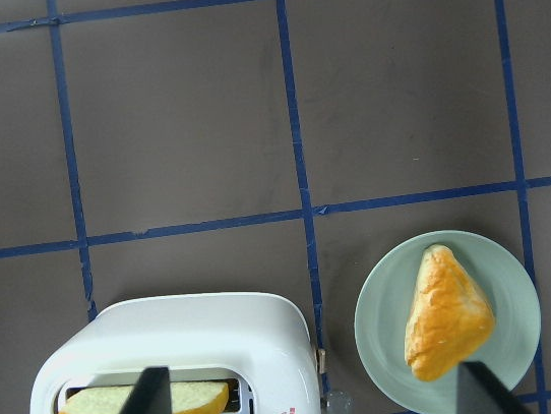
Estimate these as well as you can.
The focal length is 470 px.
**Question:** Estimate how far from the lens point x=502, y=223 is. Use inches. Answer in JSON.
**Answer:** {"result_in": 20.4}

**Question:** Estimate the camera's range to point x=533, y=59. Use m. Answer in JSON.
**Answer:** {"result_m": 0.509}

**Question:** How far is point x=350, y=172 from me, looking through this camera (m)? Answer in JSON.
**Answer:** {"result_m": 0.512}

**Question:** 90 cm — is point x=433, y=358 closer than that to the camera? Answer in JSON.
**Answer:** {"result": true}

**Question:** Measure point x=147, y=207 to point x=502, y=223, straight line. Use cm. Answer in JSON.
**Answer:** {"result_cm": 39.0}

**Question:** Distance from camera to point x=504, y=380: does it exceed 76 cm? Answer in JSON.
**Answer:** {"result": false}

